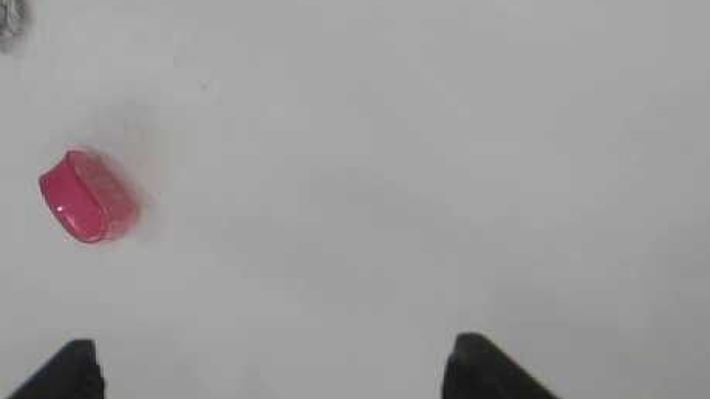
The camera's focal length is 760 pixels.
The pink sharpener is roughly 3.9cm across.
